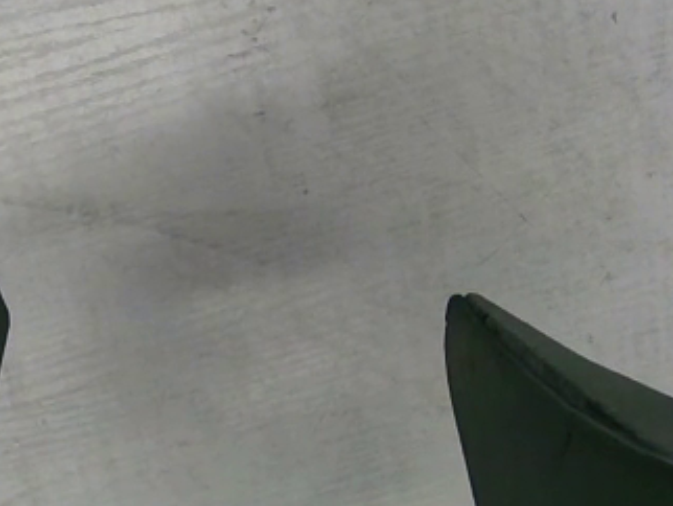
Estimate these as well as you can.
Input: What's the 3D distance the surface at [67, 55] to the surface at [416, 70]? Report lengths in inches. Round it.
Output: Approximately 4 inches
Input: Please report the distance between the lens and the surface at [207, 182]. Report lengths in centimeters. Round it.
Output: Approximately 24 centimeters
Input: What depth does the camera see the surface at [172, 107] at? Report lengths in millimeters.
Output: Approximately 232 millimeters
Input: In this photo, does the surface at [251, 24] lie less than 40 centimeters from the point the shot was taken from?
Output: Yes
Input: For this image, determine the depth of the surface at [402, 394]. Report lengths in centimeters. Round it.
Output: Approximately 26 centimeters
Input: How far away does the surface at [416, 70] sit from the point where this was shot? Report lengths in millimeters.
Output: Approximately 243 millimeters
